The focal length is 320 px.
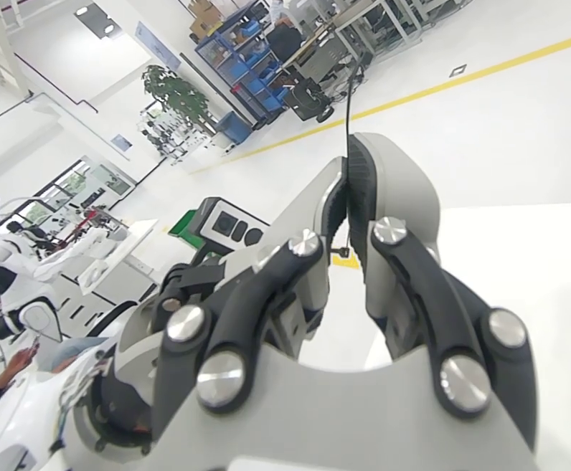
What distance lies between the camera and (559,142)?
3.768ft

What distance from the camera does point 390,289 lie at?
0.289ft

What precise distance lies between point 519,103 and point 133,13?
5.061 meters

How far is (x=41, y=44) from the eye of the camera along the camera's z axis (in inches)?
236.81

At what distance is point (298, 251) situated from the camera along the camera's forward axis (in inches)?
3.57

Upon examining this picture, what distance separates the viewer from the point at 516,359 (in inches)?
2.59

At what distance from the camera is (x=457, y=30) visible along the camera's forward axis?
2.460 m

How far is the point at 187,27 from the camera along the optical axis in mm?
4476

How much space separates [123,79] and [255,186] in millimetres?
4731

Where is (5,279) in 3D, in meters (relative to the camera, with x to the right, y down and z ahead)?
(-1.600, 0.196, 2.358)

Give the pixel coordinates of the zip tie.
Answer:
[348, 114]

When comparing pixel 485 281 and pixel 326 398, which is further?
pixel 485 281

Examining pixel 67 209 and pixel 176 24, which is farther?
pixel 67 209

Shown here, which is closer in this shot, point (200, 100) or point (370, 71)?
point (370, 71)

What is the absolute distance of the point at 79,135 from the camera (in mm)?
6408

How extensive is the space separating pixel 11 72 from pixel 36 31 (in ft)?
2.750

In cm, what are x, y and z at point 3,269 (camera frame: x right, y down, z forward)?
(-159.8, 13.8, 232.7)

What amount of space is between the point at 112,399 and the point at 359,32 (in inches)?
172.22
